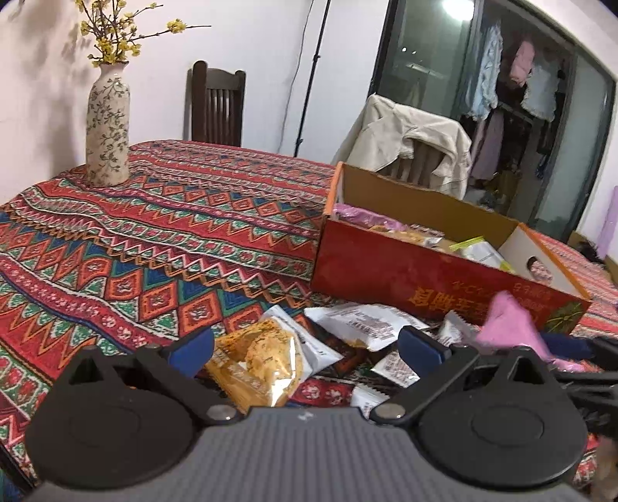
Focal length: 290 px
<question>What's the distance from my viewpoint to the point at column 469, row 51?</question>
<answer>143 cm</answer>
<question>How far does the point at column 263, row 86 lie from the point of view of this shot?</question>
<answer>123 cm</answer>
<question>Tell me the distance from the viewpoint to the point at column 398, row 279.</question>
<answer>23 cm</answer>
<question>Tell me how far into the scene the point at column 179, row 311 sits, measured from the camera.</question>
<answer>20 cm</answer>
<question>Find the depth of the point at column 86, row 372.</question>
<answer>7 cm</answer>
